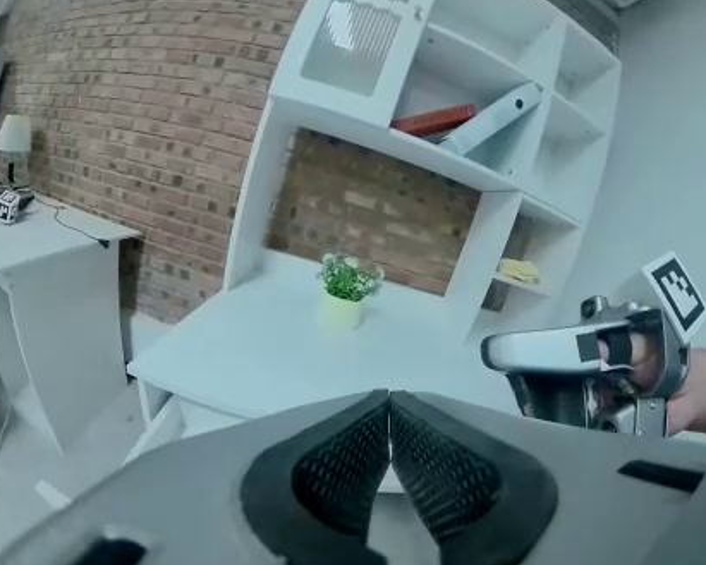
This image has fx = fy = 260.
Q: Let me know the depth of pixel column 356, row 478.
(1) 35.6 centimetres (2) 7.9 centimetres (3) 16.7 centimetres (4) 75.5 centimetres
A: (2)
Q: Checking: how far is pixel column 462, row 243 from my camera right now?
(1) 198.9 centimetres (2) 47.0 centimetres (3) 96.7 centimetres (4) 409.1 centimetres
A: (3)
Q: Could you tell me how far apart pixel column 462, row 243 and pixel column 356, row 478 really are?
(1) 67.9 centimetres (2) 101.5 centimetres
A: (2)
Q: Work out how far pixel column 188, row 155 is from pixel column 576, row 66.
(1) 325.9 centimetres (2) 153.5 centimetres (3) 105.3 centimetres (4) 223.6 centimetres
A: (2)
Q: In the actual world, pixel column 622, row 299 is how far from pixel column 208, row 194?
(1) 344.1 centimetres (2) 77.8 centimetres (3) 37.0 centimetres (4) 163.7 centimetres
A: (4)
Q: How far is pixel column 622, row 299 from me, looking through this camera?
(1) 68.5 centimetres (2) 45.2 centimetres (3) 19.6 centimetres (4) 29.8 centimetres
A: (1)
